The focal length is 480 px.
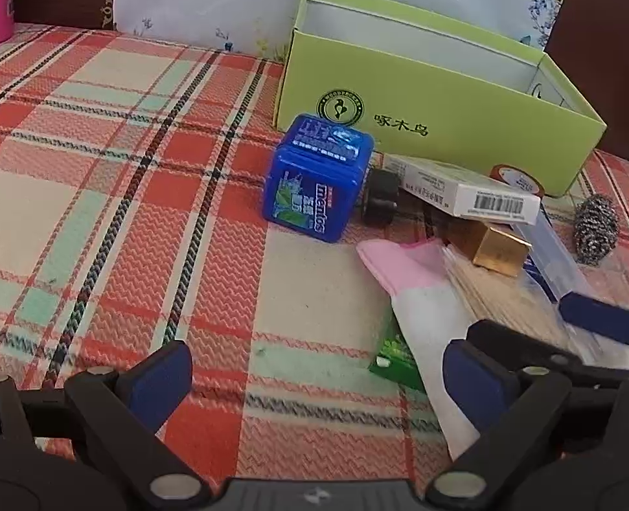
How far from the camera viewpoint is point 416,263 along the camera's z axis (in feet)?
0.932

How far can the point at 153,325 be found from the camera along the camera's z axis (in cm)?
23.5

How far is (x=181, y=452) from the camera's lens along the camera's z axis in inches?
7.52

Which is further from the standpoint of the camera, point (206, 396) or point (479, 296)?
point (479, 296)

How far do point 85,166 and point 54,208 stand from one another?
0.045 meters

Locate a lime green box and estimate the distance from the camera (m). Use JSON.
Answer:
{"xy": [444, 94], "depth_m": 0.344}

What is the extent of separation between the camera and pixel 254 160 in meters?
0.342

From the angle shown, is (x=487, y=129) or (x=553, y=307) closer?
(x=553, y=307)

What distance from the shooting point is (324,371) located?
0.240m

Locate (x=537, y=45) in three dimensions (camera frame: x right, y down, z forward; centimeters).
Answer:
(25.3, -23.4, 46.5)

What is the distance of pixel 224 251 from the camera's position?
281 millimetres

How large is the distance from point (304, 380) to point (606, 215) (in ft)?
0.974

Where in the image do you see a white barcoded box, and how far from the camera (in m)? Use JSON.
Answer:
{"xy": [465, 193], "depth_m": 0.264}

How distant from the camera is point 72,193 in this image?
0.279 m

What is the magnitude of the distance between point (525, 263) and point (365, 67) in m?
0.178

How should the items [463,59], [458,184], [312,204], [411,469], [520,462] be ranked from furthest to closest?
1. [463,59]
2. [312,204]
3. [458,184]
4. [411,469]
5. [520,462]

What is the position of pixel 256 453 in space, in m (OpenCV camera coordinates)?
(-0.025, 0.088, 0.200)

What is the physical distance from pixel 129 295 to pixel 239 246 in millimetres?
73

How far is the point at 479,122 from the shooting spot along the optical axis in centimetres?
36.0
